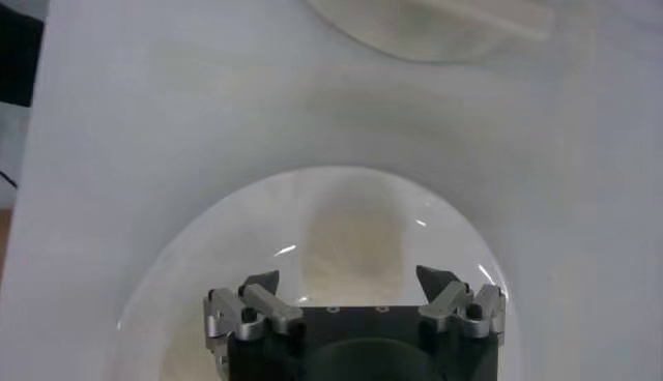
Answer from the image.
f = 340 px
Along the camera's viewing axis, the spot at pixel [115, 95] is 246mm out.
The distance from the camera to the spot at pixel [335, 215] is 263mm.
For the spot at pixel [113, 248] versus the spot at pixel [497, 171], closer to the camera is the spot at pixel [113, 248].
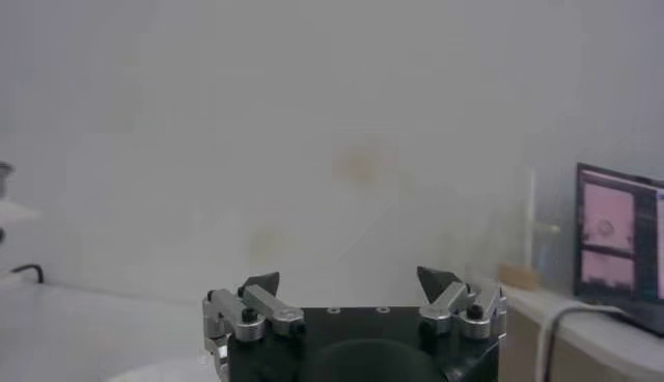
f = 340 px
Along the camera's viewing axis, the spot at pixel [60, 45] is 597mm out.
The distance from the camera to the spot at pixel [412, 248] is 691mm.
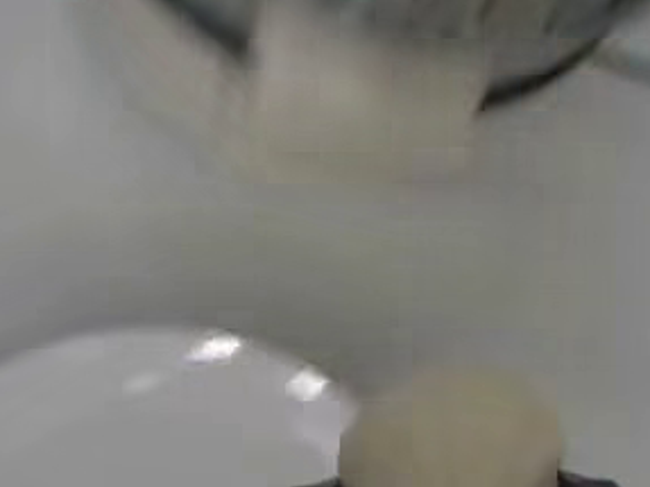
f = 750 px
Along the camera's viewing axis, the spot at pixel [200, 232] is 445mm out.
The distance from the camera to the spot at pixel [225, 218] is 450mm.
